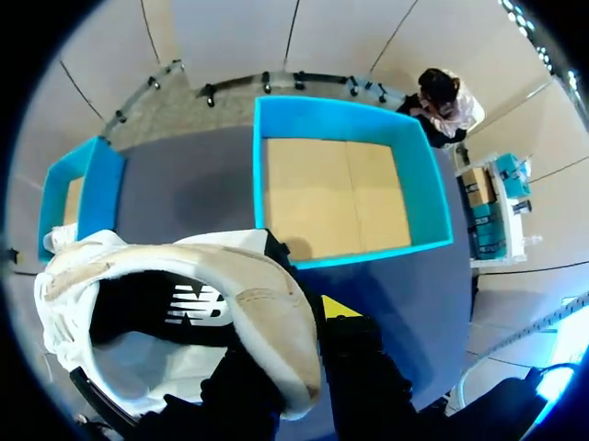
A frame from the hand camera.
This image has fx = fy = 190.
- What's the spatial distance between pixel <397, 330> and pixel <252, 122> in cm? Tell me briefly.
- approx 149.7 centimetres
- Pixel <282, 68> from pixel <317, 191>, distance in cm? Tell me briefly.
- Estimated: 153.3 centimetres.
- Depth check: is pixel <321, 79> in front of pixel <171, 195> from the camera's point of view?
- No
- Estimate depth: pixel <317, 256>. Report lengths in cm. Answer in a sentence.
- I'd estimate 39.8 centimetres.
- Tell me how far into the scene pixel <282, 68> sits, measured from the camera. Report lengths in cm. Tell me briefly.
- About 124.0 centimetres.
